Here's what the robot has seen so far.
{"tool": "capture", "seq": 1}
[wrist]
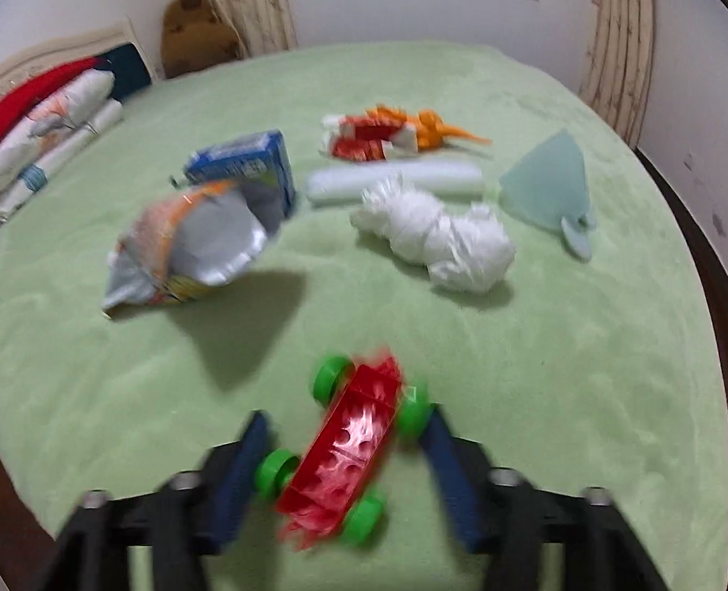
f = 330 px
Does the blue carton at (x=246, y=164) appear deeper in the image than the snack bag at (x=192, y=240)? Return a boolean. True
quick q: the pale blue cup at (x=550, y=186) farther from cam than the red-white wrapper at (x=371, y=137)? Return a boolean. False
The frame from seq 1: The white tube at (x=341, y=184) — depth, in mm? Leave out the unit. 212
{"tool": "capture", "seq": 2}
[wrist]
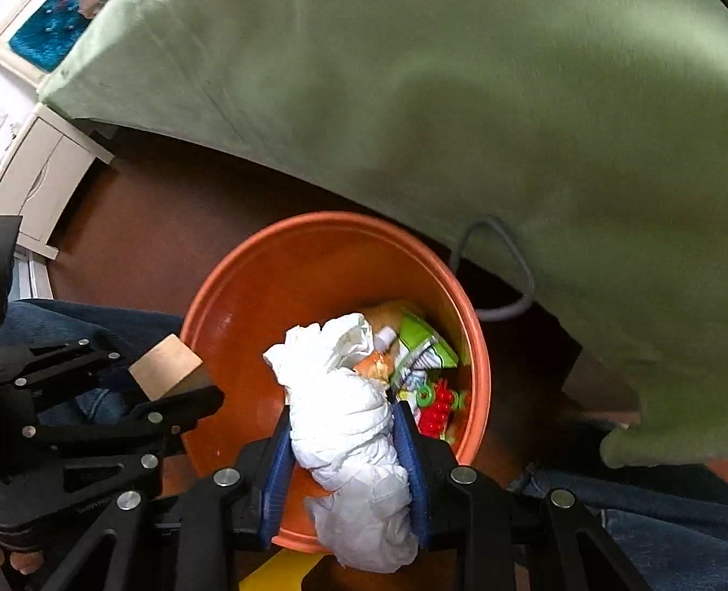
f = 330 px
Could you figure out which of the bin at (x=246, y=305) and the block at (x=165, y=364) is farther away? bin
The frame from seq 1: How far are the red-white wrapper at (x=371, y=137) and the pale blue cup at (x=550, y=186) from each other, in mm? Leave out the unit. 151
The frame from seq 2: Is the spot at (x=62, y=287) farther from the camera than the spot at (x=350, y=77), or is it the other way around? spot at (x=62, y=287)
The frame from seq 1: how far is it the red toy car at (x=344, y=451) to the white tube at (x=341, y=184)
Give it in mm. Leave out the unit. 169
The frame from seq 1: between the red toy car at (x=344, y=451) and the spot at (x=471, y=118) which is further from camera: spot at (x=471, y=118)
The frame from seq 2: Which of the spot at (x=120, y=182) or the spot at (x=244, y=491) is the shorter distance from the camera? spot at (x=244, y=491)
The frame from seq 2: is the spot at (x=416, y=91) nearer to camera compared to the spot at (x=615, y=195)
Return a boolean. False
